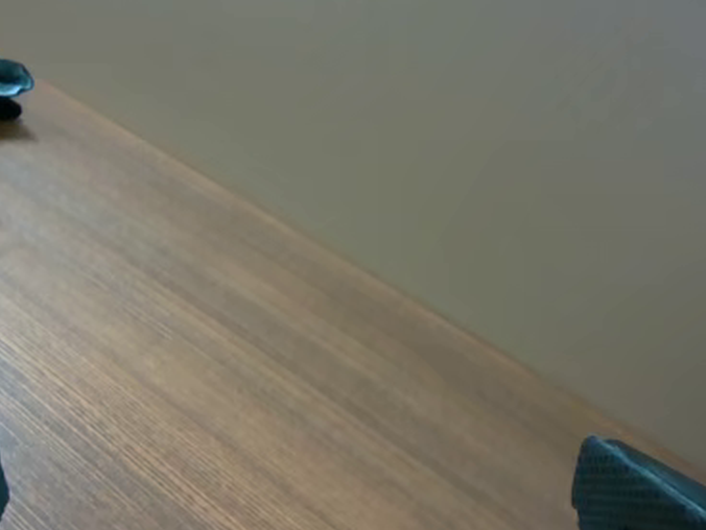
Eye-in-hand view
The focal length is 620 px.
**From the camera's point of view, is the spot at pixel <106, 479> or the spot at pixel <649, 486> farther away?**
the spot at pixel <106, 479>

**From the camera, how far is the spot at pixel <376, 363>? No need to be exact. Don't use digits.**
fifty-one centimetres

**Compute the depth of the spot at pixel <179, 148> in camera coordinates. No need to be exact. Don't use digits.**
seventy-one centimetres

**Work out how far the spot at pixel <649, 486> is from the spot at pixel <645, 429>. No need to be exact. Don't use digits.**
fifty-eight centimetres

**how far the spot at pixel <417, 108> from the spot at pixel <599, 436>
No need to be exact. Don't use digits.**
thirty-four centimetres

